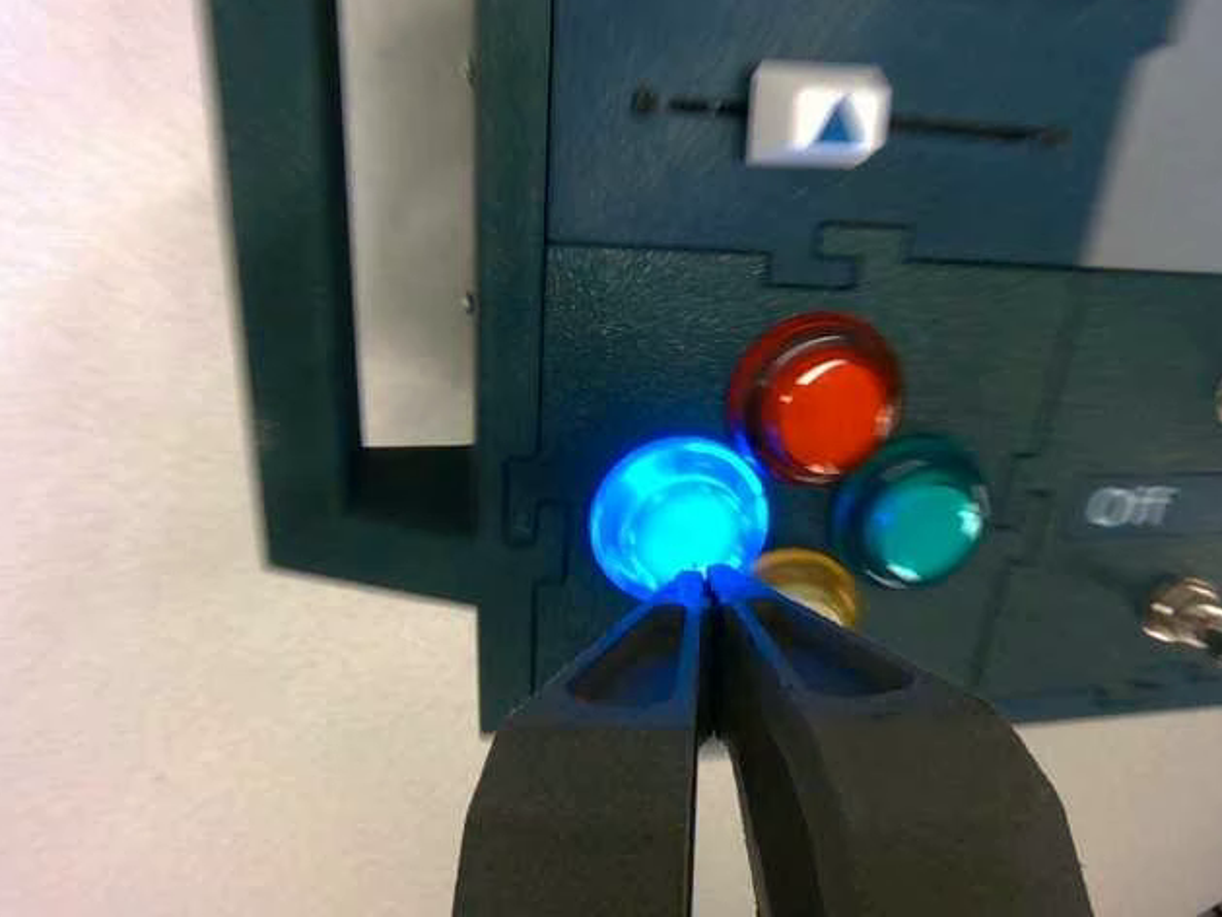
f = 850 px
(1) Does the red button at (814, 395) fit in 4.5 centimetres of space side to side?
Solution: yes
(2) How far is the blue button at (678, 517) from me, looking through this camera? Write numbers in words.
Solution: fifteen centimetres
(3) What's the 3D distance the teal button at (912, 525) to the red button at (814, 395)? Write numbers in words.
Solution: four centimetres
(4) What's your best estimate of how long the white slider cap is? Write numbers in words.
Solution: two centimetres
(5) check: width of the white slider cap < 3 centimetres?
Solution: yes
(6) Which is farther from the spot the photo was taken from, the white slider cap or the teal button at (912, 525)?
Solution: the teal button
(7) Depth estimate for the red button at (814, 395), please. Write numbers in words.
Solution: fourteen centimetres
